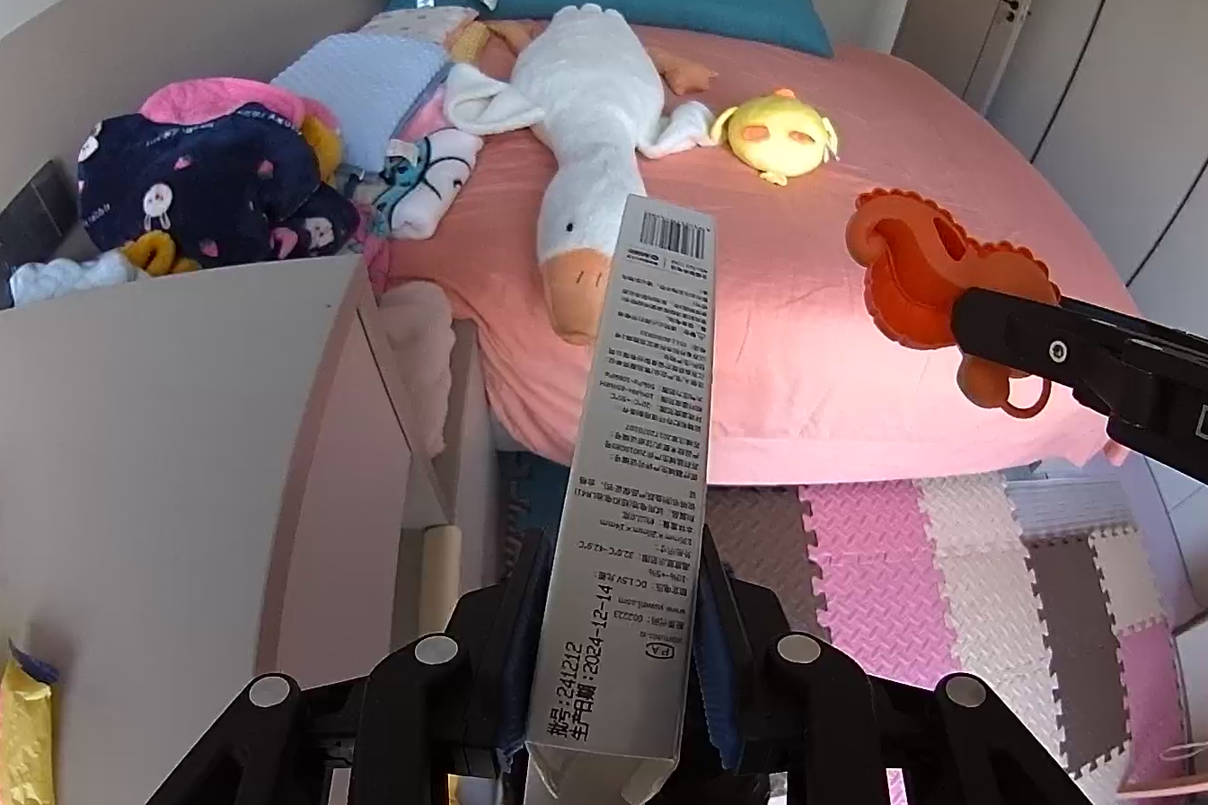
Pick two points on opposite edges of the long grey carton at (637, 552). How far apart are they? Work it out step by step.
Physical size ≈ 2.7 cm
Endpoints: (556, 541), (699, 561)
Size in pixels = √((699 - 556)² + (561 - 541)²) = 144 px
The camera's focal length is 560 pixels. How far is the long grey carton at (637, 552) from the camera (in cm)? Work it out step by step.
Distance from the camera = focal length · physical size / size in pixels = 560 · 2.7 / 144 = 10.5 cm
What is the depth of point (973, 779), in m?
0.047
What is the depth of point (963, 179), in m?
1.018
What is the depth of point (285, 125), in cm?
40.6
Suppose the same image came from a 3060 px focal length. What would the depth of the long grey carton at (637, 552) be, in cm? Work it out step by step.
Distance from the camera = focal length · physical size / size in pixels = 3060 · 2.7 / 144 = 57.4 cm
